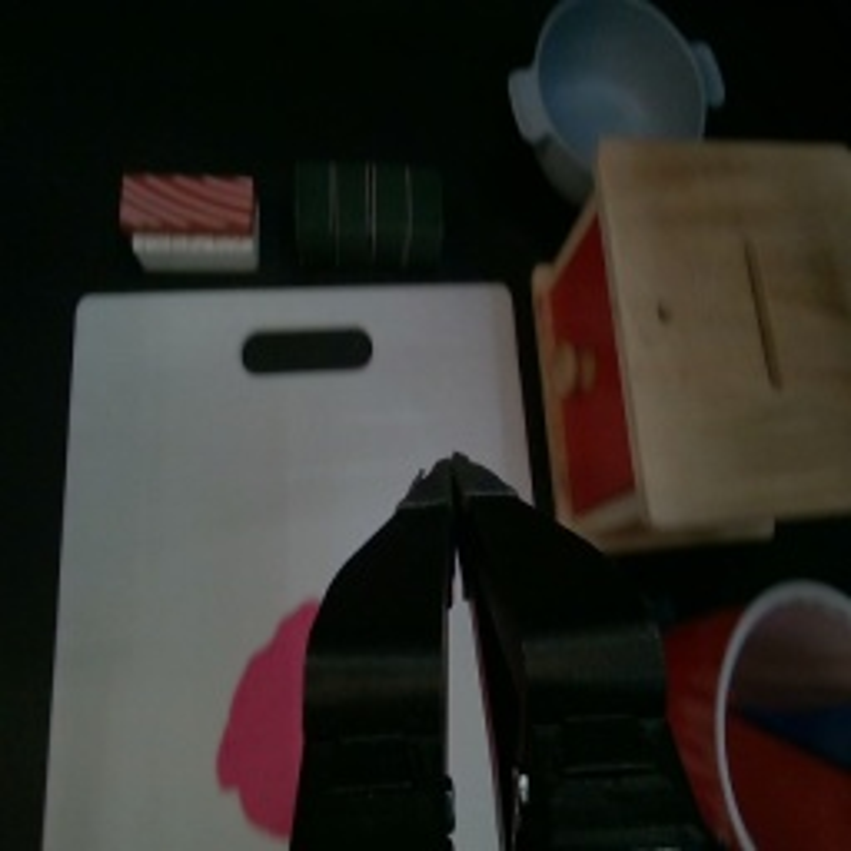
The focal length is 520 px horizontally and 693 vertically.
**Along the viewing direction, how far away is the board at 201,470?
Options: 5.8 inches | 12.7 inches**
12.7 inches

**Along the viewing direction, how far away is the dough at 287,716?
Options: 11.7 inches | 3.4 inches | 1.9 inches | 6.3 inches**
11.7 inches

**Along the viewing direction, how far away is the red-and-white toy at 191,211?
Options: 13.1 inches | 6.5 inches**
13.1 inches

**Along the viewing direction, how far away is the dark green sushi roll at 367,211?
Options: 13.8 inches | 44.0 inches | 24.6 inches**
13.8 inches

